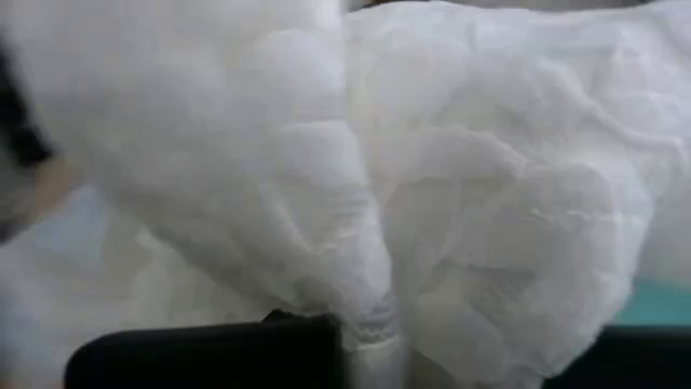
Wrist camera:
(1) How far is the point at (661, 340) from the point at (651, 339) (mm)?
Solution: About 1 mm, straight-line.
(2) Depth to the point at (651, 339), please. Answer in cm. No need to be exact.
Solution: That's 4 cm.
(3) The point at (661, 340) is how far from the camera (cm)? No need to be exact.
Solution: The point at (661, 340) sits about 4 cm away.
